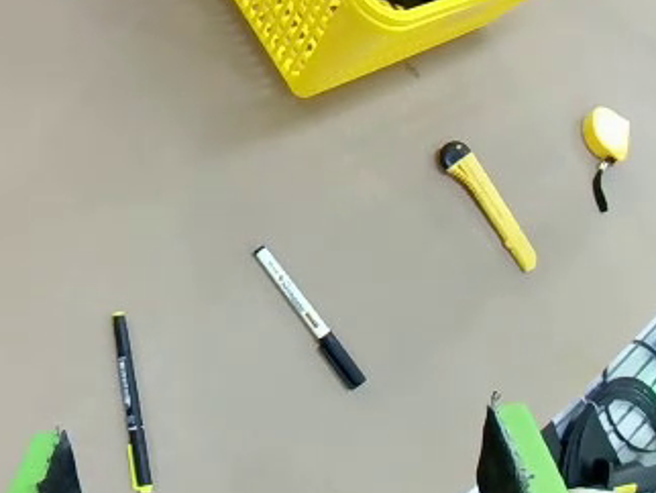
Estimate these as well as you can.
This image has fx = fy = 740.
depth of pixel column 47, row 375 498mm
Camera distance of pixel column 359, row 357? 604mm
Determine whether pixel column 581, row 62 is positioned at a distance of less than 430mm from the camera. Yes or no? no
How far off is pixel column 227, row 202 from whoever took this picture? 595mm
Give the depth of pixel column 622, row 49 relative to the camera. 886mm
